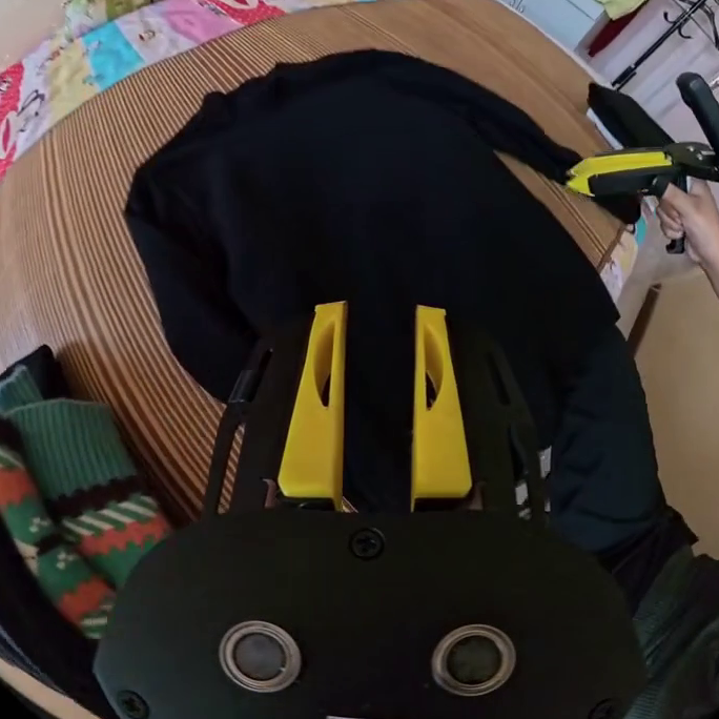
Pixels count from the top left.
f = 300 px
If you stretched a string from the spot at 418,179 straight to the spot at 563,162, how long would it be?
Roughly 0.383 m.

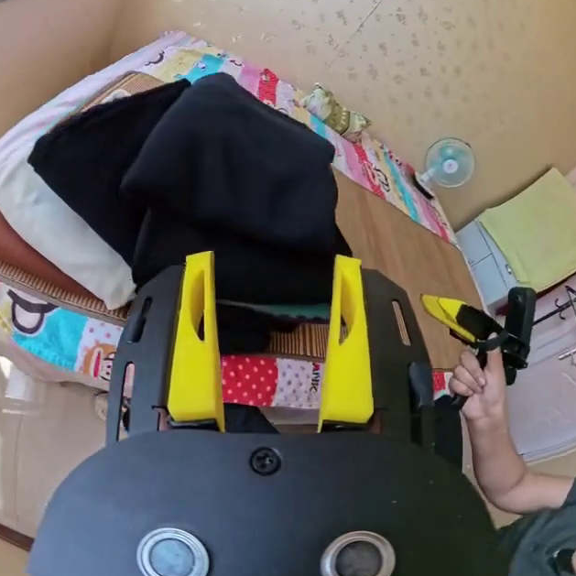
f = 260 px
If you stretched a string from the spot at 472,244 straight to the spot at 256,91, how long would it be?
Roughly 2.956 m.

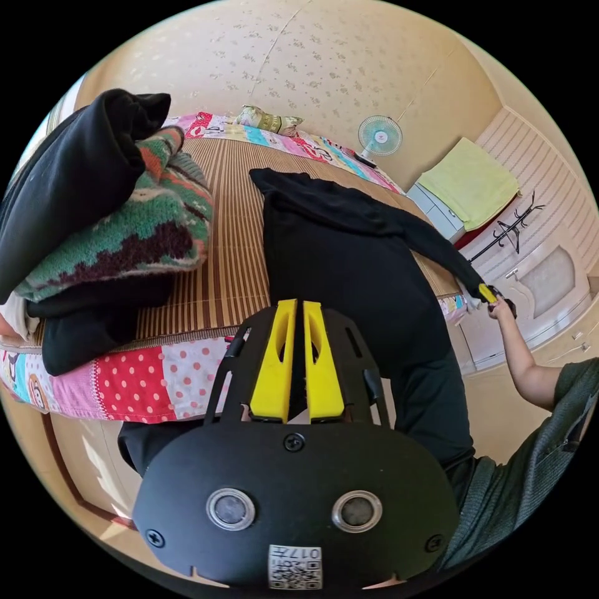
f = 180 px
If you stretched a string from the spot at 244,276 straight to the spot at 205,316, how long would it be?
Roughly 0.110 m.

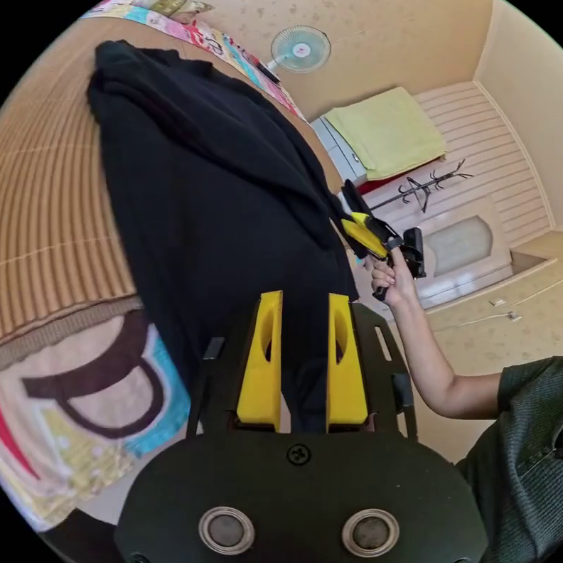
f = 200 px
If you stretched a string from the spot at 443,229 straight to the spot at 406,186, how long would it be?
Roughly 0.801 m.

